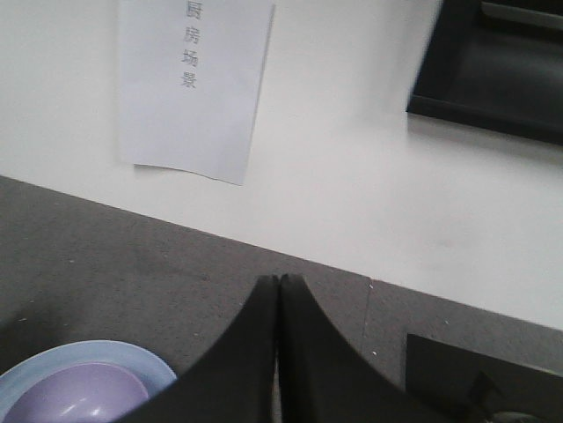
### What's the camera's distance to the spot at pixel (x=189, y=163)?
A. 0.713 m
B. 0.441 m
A

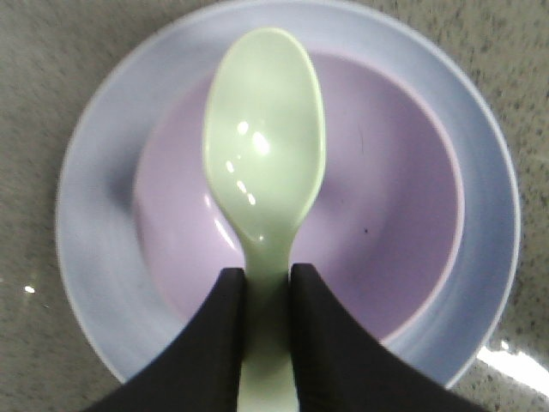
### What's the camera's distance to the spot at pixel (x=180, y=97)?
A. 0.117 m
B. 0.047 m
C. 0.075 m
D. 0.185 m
D

